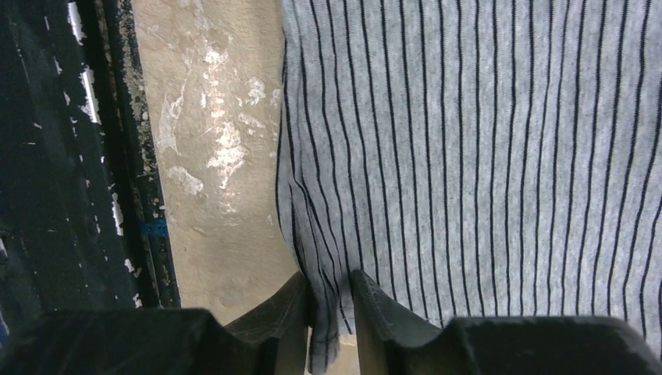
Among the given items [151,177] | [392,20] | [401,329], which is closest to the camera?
[401,329]

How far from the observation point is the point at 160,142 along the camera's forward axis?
127mm

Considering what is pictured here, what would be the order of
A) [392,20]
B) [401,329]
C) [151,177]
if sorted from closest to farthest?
1. [401,329]
2. [392,20]
3. [151,177]

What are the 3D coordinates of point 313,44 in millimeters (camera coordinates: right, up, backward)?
(-8, 50, -114)

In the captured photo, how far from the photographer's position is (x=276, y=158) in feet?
0.429

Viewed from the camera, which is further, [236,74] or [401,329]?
[236,74]

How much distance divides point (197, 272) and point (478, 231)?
0.400 feet

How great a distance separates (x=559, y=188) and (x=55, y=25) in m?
0.187

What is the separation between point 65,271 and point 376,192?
13.4 centimetres

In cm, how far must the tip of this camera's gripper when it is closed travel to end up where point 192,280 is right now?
6.3

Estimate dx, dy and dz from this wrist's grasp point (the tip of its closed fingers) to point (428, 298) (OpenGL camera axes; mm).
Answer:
(43, -11, -4)

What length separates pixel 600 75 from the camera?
118 mm

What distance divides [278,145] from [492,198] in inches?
3.42

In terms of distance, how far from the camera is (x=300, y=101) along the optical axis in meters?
0.121

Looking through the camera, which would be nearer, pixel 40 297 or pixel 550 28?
pixel 550 28

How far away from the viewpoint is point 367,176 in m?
0.131

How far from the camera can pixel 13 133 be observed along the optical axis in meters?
0.118

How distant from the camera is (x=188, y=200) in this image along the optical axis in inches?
5.36

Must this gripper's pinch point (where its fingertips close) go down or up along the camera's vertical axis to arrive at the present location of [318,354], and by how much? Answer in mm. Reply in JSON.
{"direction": "down", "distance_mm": 39}

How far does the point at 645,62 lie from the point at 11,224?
0.794 ft

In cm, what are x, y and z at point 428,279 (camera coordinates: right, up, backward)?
(4.0, -3.8, -14.7)

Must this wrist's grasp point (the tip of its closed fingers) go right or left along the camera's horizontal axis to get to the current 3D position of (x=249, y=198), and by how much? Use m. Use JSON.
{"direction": "left", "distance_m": 0.033}

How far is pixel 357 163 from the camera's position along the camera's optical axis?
129 millimetres

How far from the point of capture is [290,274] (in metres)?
0.152

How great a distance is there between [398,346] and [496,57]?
102 millimetres

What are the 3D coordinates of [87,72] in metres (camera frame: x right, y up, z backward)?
(-0.085, 0.040, -0.113)
